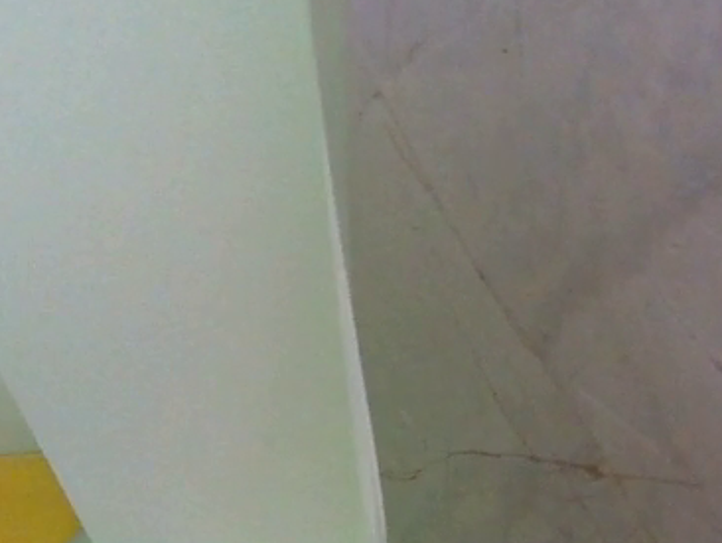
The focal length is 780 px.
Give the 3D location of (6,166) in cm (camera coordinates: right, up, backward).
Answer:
(-5.6, 1.6, -12.6)

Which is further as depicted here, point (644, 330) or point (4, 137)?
point (4, 137)

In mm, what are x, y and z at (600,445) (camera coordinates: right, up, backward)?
(29, -21, -91)

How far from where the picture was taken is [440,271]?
108mm

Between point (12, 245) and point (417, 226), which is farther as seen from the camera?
point (12, 245)

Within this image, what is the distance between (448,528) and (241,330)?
0.044 meters

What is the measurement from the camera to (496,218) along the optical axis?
0.098 metres

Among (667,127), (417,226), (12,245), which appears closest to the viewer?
(667,127)

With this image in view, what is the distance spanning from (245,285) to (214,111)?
0.082 feet

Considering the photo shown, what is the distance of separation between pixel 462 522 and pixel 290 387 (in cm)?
3.3

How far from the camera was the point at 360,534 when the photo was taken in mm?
116

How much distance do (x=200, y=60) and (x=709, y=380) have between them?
0.254 ft

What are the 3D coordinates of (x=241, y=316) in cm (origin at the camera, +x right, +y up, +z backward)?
(-1.8, -0.7, -11.7)

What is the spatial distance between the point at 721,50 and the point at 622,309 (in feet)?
0.093

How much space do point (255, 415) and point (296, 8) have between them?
59 mm

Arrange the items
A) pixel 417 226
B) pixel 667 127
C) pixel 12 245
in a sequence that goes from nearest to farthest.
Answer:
pixel 667 127 → pixel 417 226 → pixel 12 245

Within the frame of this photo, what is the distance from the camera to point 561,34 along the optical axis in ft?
0.278

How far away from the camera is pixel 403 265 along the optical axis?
11.3 centimetres

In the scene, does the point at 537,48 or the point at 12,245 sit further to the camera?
the point at 12,245

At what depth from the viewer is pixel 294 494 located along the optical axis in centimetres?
12.0

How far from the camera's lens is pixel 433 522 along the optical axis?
12.1 cm

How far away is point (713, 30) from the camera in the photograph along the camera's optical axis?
0.236ft

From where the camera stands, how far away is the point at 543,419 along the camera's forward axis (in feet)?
0.321
